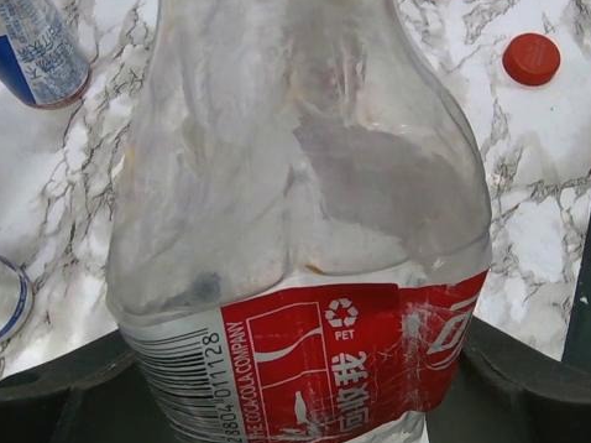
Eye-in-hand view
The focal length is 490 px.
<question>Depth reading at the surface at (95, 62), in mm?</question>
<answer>Maybe 353 mm.</answer>
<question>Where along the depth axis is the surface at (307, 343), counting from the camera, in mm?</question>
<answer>About 75 mm from the camera.</answer>
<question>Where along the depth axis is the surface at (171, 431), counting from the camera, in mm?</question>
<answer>Looks like 105 mm.</answer>
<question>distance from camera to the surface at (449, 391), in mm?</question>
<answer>Depth: 96 mm.</answer>
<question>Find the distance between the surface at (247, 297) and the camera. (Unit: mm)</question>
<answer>About 71 mm from the camera.</answer>
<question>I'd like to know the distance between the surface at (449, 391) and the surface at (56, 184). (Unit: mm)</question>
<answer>292 mm or so.</answer>
